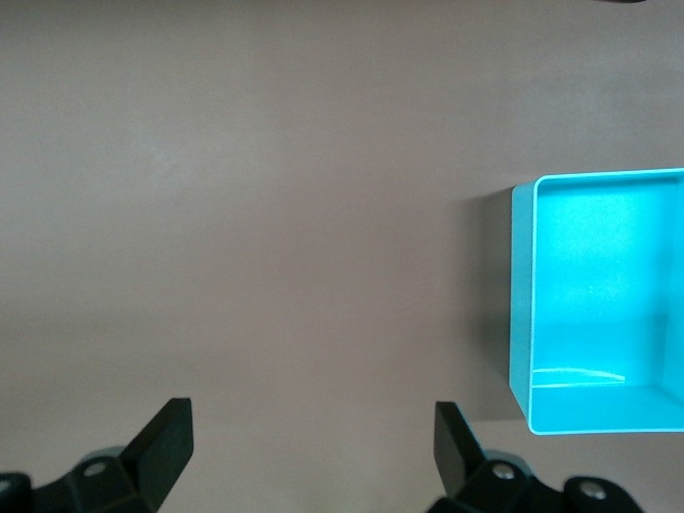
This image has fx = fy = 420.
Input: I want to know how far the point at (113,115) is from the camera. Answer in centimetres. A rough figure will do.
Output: 58 cm
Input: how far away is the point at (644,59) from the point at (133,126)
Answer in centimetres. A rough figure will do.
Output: 69 cm
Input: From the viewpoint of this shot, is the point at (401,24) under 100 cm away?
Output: Yes
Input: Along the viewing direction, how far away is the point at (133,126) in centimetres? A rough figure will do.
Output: 58 cm
